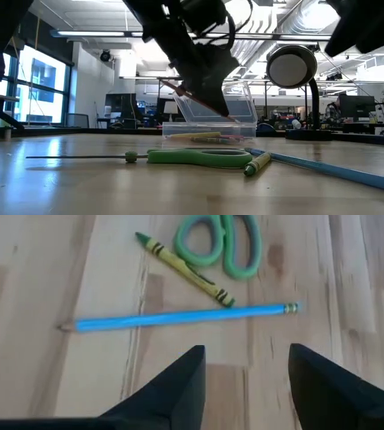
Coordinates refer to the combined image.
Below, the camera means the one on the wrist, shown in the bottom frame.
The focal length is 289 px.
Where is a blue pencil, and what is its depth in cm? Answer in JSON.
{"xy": [179, 317], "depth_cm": 21.1}
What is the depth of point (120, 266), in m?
0.211
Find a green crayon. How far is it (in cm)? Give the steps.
Position in the image: (183, 272)
Opposite edges: (135, 233), (234, 305)
Span in pixels = √((234 − 135)² + (305 − 233)²) = 122 px
Actual span ≈ 9.4 cm
Depth = focal length × actual span ÷ span in pixels = 289 × 9.4 ÷ 122 = 22.3 cm
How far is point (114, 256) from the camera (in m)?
0.212
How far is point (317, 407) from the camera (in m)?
0.078
